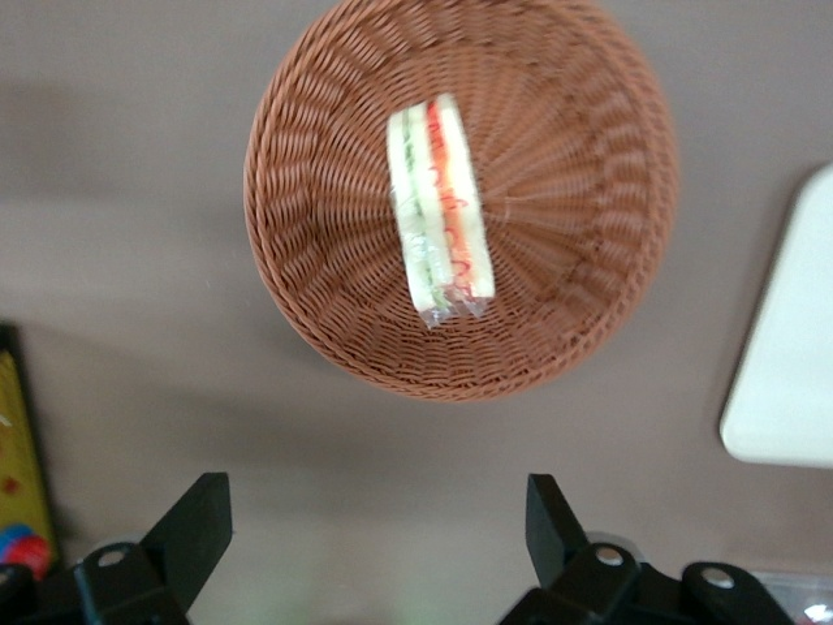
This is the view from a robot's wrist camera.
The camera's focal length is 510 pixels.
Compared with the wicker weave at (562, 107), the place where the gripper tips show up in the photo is lower.
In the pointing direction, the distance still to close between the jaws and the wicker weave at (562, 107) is 8.7 inches.
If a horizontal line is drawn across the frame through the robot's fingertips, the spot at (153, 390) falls above it.
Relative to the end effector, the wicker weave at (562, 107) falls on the right.
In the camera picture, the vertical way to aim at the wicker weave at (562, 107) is up.
